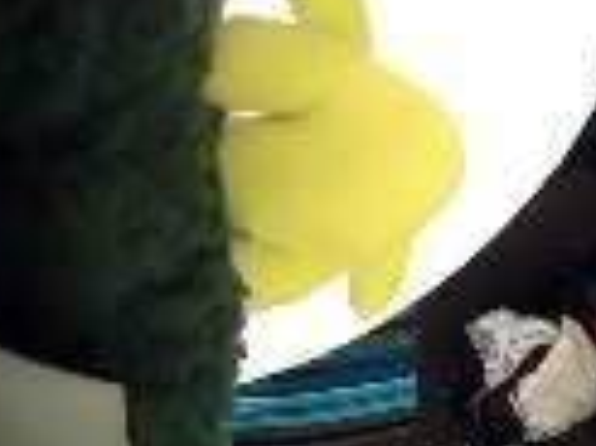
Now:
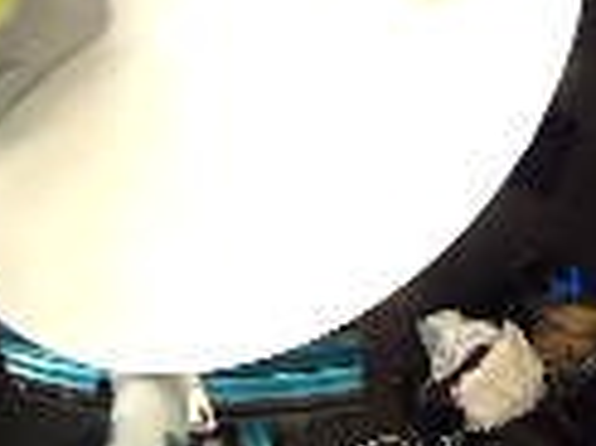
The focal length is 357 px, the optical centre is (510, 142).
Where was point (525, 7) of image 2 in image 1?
out of view
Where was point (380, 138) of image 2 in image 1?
[441, 41]
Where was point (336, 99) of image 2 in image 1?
out of view
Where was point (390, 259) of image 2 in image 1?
[459, 217]
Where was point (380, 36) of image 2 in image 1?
out of view
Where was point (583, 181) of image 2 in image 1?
out of view
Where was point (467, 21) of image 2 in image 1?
out of view
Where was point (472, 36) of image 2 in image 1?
out of view
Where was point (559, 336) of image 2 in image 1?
out of view
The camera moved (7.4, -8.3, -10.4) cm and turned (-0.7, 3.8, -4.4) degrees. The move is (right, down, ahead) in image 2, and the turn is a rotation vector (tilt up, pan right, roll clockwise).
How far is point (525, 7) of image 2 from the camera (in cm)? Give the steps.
Same point in image 1: out of view, so can't triangulate
Depth: about 44.6 cm
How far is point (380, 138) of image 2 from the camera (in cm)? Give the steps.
Same point in image 1: (441, 41)
Lens distortion: small
Corrected for the turn = (441, 41) rotated by (0.7, -3.8, 4.4) degrees = (424, 29)
Disparity in y = 29 - 138 = -109 px
Pixels from centre = 29 - 142 = -113 px
Depth = (focal length * move down - pixels from centre * move ahead) / disparity = (357 * (-8.3) - (-113) * (-10.4)) / (-109) = (-2963.1 - 1175.2) / (-109) = -4138.3 / (-109) = 38.0 cm
